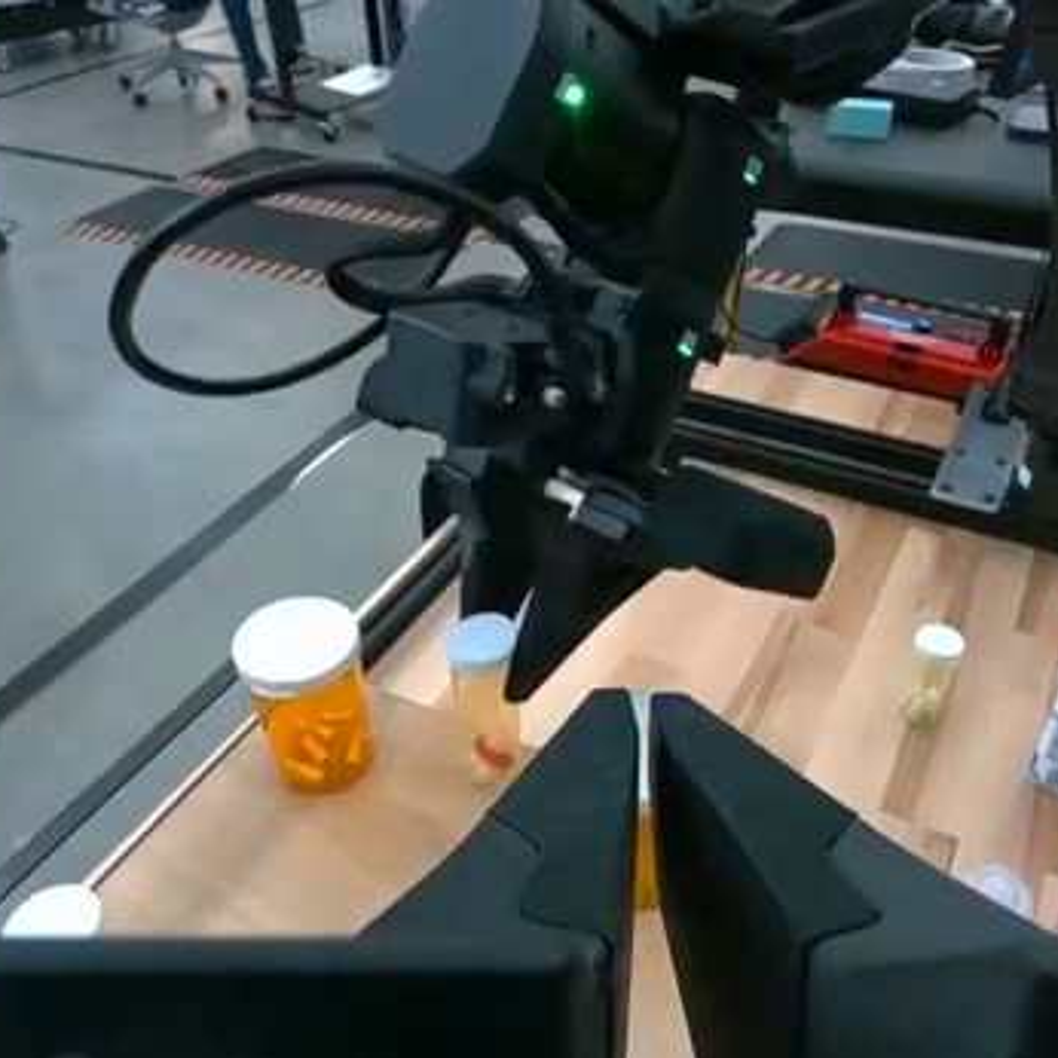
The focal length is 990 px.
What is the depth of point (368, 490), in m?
2.28
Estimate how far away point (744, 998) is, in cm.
7.0
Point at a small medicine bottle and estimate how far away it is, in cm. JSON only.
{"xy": [295, 643], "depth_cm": 35.4}
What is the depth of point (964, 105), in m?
1.01
